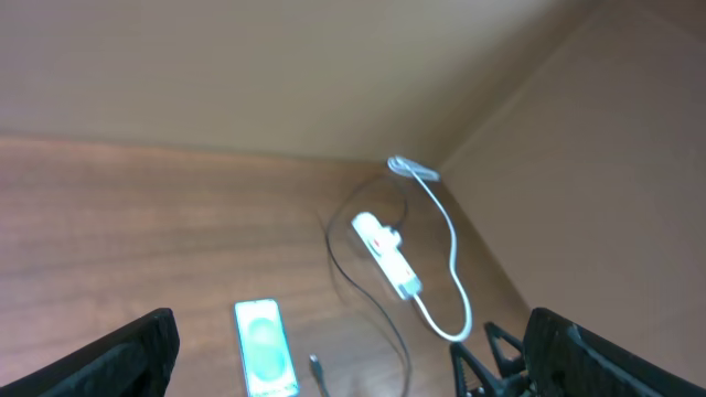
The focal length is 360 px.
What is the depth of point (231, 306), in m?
0.542
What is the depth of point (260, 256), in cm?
62.7
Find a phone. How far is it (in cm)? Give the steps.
Location: (268, 367)
Opposite edges: (240, 353), (287, 345)
Size in pixels = √((287 - 240)² + (353 - 345)²) = 48 px
Real size ≈ 7.0 cm
Depth = focal length · real size / size in pixels = 360 · 7.0 / 48 = 52.5 cm
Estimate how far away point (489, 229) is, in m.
1.054
